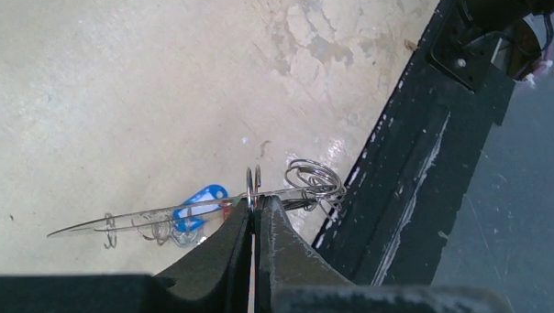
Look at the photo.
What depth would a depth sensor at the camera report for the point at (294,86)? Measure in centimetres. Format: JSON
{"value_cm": 36.4}
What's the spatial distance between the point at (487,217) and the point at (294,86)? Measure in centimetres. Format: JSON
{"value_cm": 23.4}
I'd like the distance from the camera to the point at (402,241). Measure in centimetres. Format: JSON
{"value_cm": 35.9}
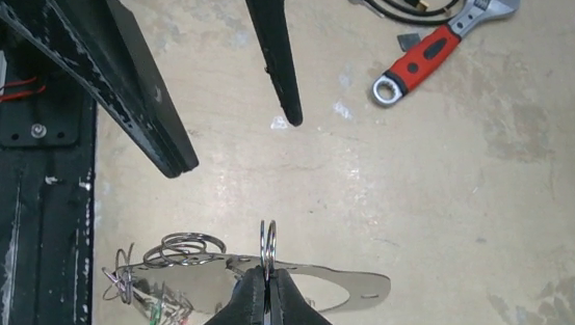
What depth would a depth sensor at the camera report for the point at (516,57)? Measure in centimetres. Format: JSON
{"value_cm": 55.1}
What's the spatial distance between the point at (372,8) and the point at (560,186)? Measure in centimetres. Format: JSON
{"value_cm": 28.9}
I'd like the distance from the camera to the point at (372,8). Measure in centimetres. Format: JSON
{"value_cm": 54.3}
